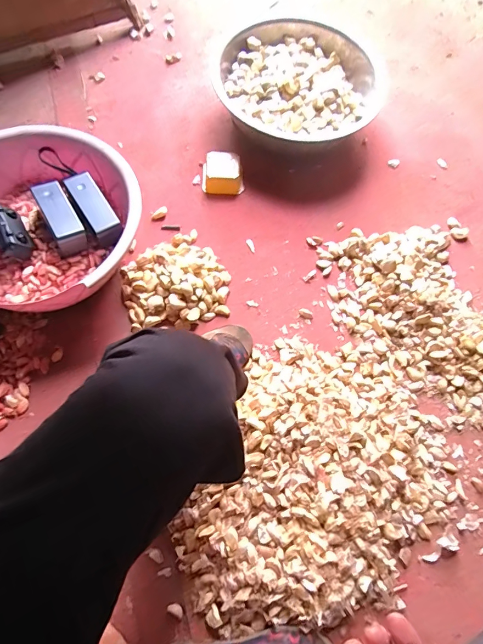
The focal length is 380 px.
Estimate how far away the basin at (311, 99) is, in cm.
90.5
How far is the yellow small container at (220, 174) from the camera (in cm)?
82.6
